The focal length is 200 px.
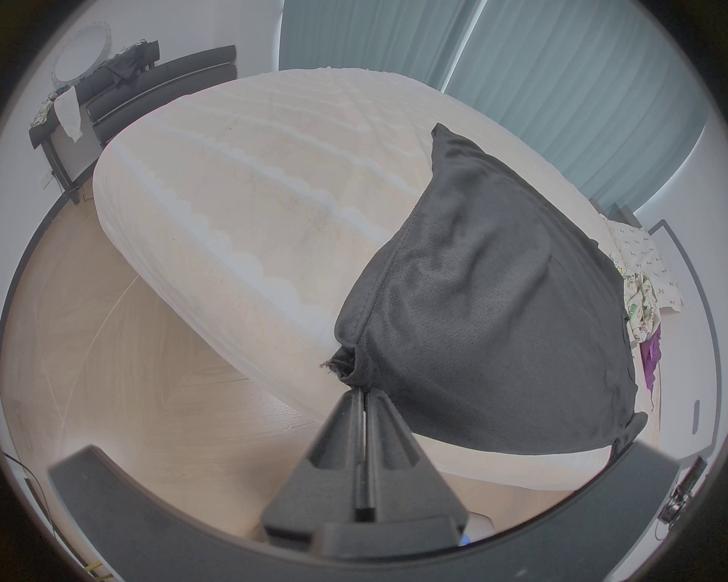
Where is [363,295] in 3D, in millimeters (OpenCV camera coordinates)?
(0, 3, 114)

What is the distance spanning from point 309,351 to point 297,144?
0.670 ft

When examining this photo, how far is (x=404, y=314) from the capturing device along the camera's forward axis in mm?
107

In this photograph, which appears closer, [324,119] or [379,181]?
[379,181]

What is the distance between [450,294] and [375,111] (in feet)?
1.132

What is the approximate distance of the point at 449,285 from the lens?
11.8 centimetres

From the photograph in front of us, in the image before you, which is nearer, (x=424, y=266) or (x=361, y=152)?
(x=424, y=266)

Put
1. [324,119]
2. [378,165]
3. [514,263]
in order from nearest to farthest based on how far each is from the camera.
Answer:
[514,263] < [378,165] < [324,119]

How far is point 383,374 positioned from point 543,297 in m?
0.166

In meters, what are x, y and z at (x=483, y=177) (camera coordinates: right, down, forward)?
(0.158, -0.148, 0.210)

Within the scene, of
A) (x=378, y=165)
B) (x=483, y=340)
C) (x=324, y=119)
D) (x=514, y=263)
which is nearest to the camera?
(x=483, y=340)

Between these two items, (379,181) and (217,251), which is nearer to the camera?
(217,251)

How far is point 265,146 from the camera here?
0.528 ft

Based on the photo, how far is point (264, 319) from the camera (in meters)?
0.105

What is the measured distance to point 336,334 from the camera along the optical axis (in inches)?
4.08

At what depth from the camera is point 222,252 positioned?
0.110 m

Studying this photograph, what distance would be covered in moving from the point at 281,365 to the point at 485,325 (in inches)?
5.06

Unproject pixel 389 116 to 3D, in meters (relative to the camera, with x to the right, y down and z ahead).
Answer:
(0.046, -0.302, 0.269)

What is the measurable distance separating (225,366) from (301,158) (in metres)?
0.511

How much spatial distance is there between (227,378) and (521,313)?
0.584 meters

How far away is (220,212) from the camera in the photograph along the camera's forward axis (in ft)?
0.387

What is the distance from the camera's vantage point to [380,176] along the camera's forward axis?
0.565 feet

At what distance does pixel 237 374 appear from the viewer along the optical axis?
1.394ft
